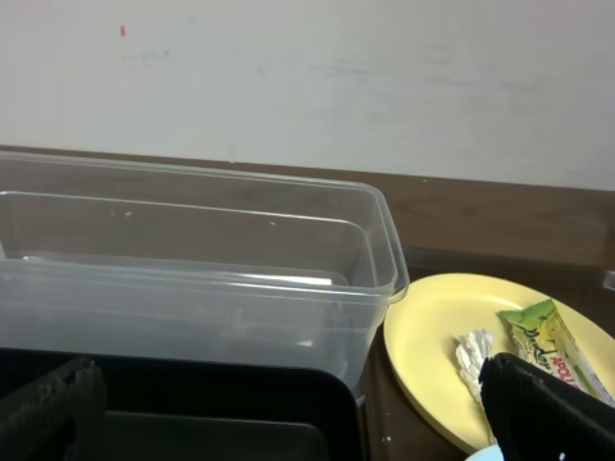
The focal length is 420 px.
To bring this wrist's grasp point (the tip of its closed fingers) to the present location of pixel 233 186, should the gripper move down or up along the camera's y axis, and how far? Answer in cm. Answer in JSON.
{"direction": "up", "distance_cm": 6.8}

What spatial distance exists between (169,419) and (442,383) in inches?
7.42

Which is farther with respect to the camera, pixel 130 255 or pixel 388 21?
pixel 388 21

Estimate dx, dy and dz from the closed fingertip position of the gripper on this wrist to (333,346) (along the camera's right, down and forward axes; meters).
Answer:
(0.020, 0.036, 0.155)

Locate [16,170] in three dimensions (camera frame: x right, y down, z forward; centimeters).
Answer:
(-23.0, -4.7, 31.6)

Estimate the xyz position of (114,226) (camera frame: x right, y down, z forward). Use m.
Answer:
(-0.164, -0.004, 0.347)

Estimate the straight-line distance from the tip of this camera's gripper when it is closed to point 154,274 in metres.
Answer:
0.14

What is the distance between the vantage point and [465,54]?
54.8 centimetres

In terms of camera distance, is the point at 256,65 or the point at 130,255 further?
the point at 256,65

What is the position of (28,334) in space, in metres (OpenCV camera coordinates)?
(-0.173, 0.065, 0.248)

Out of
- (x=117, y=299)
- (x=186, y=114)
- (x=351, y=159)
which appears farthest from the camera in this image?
(x=351, y=159)

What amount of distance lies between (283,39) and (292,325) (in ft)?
1.37

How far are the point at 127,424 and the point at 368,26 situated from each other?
503 millimetres

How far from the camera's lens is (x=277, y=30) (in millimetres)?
522

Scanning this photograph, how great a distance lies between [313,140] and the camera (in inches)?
23.54

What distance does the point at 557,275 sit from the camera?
42.9 centimetres

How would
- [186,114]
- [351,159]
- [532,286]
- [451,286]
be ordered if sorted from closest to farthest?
[451,286] < [532,286] < [186,114] < [351,159]

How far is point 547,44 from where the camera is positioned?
0.55 metres

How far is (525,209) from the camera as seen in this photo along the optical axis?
57.1cm

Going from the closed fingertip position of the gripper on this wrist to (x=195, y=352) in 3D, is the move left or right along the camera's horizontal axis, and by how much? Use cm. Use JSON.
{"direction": "left", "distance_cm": 6.4}

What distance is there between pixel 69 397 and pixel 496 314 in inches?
14.04

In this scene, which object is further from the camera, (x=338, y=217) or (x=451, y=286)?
(x=451, y=286)

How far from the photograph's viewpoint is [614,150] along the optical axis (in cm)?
62.6

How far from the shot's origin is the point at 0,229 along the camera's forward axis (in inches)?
12.96

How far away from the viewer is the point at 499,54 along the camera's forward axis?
1.803ft

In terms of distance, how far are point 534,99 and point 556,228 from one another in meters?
0.18

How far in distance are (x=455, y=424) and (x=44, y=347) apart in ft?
0.88
